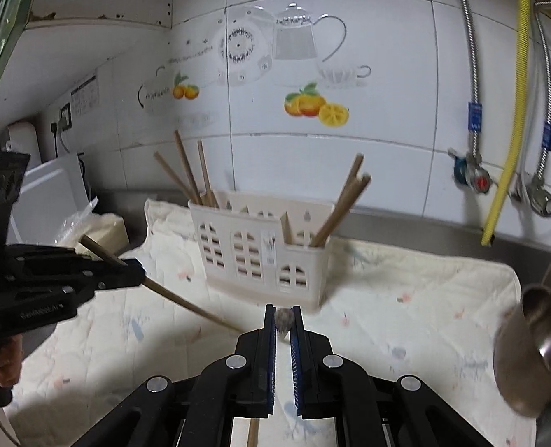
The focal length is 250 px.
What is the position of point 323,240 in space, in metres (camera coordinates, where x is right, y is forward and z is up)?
(0.053, 0.278, -0.018)

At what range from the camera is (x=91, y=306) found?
338 millimetres

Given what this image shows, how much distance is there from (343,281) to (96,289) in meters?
0.34

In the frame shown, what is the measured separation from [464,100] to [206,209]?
40.1 cm

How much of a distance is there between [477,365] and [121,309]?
0.53m

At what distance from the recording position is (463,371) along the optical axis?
0.21 m

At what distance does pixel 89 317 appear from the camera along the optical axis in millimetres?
315

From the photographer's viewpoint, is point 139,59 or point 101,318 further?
point 139,59

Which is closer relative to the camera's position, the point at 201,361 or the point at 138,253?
the point at 201,361

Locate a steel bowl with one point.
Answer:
[548, 348]

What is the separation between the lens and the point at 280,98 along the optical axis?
0.36 m

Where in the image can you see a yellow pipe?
(517,134)

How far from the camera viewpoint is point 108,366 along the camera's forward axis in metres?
0.24

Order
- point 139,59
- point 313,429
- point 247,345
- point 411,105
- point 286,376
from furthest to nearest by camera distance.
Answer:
point 139,59 > point 411,105 > point 286,376 > point 313,429 > point 247,345

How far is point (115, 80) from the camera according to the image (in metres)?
0.45

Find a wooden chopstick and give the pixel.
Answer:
[187, 304]

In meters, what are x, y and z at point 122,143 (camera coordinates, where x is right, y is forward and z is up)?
(-0.374, 0.519, 0.205)

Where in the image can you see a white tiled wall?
(404, 93)

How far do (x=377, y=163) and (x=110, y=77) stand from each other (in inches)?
24.63

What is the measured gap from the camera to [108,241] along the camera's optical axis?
494mm

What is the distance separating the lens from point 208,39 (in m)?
0.35
